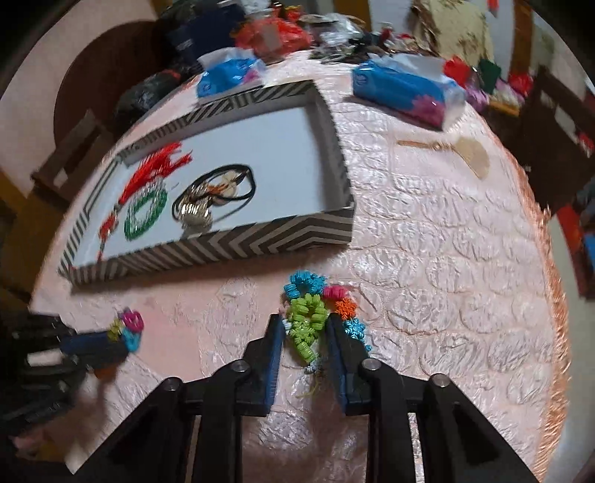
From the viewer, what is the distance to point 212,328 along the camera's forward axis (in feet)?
0.449

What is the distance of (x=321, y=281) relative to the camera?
0.434 feet

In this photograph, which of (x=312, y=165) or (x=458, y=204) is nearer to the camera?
(x=458, y=204)

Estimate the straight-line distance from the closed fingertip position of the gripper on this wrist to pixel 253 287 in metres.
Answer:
0.041

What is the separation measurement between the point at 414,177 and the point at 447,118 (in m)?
0.118

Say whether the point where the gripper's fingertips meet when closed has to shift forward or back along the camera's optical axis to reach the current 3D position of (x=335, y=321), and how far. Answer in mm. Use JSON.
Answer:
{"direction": "back", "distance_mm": 18}

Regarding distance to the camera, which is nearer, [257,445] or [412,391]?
[412,391]

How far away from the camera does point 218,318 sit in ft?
0.456

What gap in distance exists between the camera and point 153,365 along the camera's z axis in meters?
0.130

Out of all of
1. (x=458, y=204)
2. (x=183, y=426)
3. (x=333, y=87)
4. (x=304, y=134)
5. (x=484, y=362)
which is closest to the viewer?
(x=183, y=426)

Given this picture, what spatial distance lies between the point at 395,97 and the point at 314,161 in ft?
0.476

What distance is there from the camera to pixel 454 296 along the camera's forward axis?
0.117m

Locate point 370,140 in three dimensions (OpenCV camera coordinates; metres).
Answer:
(0.070, -0.121, 0.195)

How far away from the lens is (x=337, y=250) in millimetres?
146

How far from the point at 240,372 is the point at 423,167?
0.204m

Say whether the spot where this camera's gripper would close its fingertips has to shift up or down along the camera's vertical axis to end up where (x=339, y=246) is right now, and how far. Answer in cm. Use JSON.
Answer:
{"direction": "up", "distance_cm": 4.8}

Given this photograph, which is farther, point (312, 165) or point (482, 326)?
point (312, 165)

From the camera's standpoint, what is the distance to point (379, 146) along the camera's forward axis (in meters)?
0.189

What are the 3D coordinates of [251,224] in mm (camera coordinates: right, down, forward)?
(-25, -21, 120)

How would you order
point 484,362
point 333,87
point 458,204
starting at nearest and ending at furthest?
point 484,362
point 458,204
point 333,87

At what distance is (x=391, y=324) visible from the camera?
11.9cm

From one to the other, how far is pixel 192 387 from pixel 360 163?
0.197 metres

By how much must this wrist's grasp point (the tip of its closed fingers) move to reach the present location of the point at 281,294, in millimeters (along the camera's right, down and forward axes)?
(-12, -17, 10)

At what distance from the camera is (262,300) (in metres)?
0.140

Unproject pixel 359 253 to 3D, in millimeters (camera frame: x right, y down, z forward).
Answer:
(38, -6, 143)

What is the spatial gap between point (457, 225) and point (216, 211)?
0.192 meters

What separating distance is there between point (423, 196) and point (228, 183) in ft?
0.538
